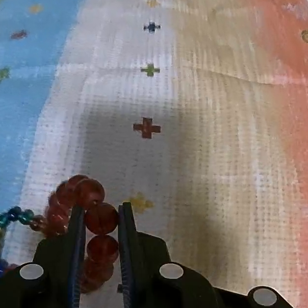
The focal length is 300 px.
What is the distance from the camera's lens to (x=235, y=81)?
25.1 centimetres

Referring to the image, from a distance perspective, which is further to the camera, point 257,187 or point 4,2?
point 4,2

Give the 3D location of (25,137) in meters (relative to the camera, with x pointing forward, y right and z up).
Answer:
(0.218, -0.099, 0.013)

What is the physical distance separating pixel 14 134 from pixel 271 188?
0.651 feet

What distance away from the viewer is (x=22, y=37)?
0.280 m

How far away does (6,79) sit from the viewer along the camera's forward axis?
0.817 feet

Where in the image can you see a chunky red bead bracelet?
(100, 218)

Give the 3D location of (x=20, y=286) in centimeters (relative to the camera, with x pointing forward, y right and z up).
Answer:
(6.8, -3.4, -3.5)

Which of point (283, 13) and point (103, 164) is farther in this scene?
point (283, 13)

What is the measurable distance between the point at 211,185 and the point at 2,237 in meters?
0.146

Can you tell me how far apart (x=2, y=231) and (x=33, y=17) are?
24.2 centimetres

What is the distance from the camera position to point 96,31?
0.921ft

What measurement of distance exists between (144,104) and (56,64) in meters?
0.094

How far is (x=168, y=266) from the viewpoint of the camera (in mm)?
82

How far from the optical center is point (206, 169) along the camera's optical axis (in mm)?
210

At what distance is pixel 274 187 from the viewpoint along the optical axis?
206 mm

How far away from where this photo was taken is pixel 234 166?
0.695 feet

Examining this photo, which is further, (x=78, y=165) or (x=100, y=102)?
(x=100, y=102)
